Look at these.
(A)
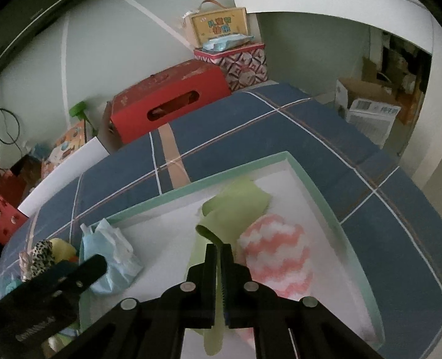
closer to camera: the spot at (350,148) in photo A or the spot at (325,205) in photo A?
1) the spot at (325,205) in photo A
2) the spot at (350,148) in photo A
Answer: 1
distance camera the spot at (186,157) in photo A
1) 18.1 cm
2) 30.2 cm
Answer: 2
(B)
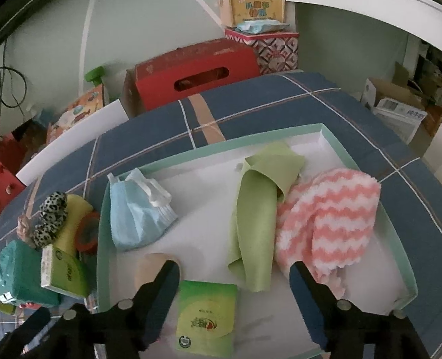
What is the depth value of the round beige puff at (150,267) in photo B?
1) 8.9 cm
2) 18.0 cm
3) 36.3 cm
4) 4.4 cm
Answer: 2
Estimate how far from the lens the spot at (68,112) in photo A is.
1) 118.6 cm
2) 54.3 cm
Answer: 2
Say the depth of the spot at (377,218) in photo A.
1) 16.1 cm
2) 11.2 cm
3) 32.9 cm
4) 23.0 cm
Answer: 1
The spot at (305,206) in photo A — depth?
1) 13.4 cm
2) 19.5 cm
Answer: 2
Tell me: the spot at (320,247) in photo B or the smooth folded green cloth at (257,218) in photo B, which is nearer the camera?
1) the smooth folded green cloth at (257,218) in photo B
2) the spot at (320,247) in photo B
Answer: 2
